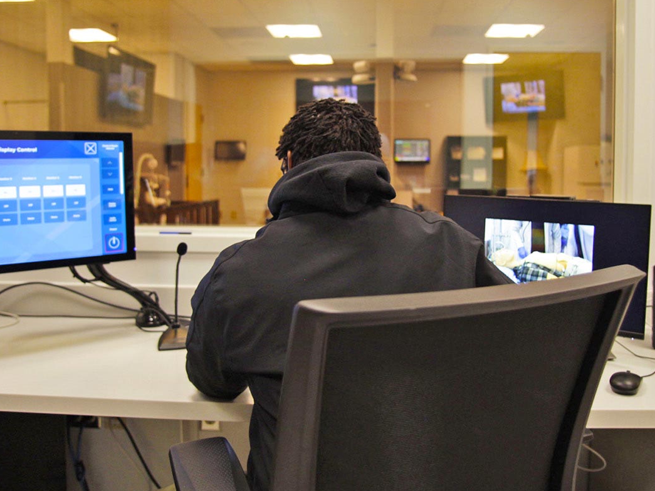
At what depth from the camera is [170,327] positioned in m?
1.54

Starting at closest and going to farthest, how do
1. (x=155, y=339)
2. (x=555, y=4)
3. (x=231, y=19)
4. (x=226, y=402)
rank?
1. (x=226, y=402)
2. (x=155, y=339)
3. (x=555, y=4)
4. (x=231, y=19)

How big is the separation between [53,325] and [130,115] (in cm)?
414

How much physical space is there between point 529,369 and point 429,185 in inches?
166

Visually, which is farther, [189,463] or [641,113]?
[641,113]

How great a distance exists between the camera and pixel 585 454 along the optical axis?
167 centimetres

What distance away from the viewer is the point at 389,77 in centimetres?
517

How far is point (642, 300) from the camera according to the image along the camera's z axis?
137 cm

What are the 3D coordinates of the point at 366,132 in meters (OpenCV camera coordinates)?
(0.07, -0.20, 1.03)

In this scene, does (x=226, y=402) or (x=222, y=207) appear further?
(x=222, y=207)

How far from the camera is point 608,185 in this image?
1849 millimetres

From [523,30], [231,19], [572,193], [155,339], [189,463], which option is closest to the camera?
[189,463]

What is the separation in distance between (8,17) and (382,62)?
2962 mm

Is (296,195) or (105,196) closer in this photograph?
(296,195)

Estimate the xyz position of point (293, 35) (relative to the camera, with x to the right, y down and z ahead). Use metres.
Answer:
(-0.30, -1.88, 5.27)

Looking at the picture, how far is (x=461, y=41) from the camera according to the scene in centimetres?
484

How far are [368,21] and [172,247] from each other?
11.5 feet

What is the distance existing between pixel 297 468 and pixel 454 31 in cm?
473

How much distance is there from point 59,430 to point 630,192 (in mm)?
1758

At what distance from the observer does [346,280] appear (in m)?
0.82

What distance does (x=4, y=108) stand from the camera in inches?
122

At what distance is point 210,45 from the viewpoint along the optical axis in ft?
19.5

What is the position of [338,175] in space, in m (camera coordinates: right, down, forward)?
(0.02, -0.10, 0.84)
